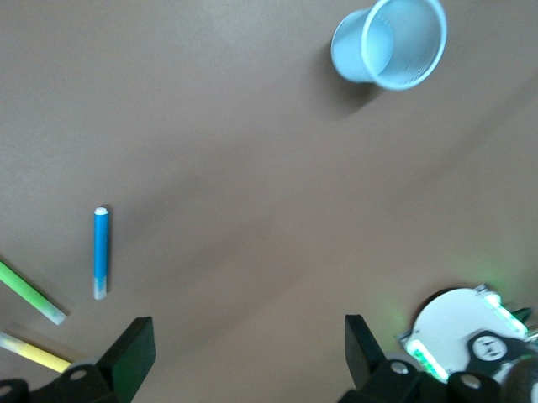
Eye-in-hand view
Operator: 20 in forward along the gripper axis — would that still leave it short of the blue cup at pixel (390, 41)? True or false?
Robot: False.
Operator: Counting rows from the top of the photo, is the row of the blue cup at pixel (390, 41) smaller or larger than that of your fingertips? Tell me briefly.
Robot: The row number is smaller for the blue cup at pixel (390, 41).
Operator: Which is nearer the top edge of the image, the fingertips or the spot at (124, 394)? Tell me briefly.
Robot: The fingertips are closer to the top edge than the spot at (124, 394).
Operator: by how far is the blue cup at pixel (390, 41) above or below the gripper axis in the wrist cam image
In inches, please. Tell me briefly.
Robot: Should be 9 in up.
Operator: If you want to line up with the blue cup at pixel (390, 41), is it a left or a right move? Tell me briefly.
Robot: Right.
